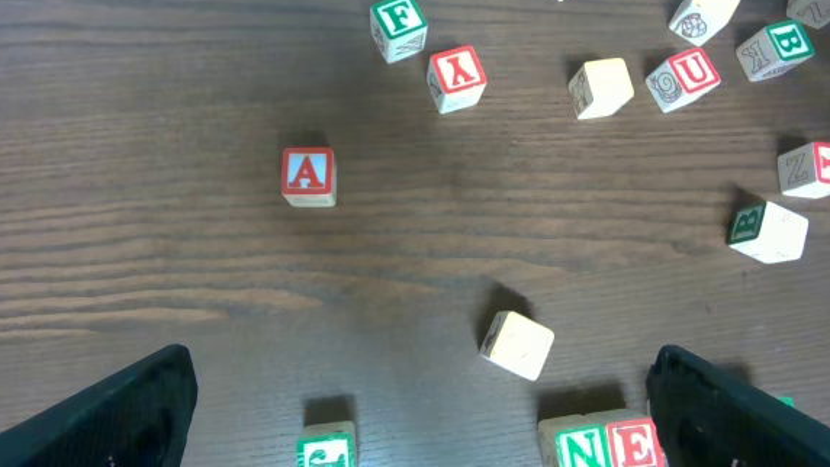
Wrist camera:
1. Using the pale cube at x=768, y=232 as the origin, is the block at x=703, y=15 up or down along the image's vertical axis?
Up
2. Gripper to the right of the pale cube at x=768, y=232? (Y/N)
N
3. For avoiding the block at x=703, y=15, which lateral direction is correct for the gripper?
Left
